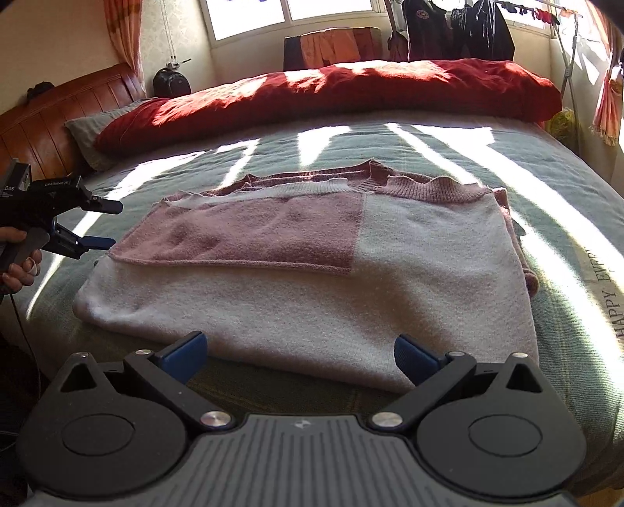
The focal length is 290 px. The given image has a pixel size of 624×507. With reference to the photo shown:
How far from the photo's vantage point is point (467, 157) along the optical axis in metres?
0.40

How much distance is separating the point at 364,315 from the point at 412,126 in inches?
21.01

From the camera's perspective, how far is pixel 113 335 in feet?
0.79

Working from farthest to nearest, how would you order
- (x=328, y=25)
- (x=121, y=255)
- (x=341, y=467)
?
1. (x=328, y=25)
2. (x=121, y=255)
3. (x=341, y=467)

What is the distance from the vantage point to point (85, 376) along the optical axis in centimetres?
6.9

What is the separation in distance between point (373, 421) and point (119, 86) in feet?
6.56

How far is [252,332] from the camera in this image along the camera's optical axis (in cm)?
20.4

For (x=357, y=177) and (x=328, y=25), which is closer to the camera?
(x=357, y=177)

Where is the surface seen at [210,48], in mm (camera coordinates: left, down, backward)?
(855, -2035, -2031)

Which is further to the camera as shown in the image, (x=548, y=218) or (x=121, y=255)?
(x=121, y=255)

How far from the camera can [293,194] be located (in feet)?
1.08

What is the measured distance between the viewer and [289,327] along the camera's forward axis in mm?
203

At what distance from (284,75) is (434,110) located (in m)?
0.56

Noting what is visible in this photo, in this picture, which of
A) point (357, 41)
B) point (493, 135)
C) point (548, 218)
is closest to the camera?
point (548, 218)

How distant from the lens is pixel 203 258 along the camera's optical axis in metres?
0.27

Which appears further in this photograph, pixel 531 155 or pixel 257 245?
pixel 531 155

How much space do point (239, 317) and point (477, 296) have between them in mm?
178

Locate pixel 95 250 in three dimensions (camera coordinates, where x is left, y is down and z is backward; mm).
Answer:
(337, -27, -386)

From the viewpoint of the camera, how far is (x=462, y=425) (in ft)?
0.17

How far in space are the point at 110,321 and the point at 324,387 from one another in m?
0.22

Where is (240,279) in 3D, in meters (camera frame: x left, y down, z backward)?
(0.053, 0.010, -0.245)

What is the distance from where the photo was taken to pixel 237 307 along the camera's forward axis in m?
0.23

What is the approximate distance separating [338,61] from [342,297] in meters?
1.87
